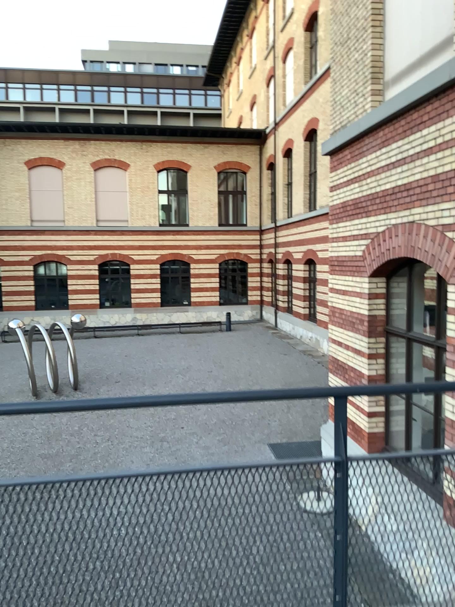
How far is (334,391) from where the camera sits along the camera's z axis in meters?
1.47

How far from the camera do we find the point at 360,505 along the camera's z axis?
1522 mm

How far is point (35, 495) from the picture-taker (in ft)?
4.53

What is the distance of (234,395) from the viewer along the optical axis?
133 centimetres

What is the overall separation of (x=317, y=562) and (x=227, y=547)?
29 cm

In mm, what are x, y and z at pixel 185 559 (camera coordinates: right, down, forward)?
(-121, 761, 1454)

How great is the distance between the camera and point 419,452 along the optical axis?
1.53 m

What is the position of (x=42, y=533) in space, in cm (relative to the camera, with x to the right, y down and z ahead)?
(-51, 65, 139)

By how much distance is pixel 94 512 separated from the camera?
1402 mm

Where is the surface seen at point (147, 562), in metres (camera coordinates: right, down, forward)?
(-0.23, 0.76, 1.44)

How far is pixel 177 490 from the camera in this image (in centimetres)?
144

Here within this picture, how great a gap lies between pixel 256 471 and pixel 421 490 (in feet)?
1.73

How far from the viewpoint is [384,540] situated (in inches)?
60.7

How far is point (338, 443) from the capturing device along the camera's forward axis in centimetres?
149
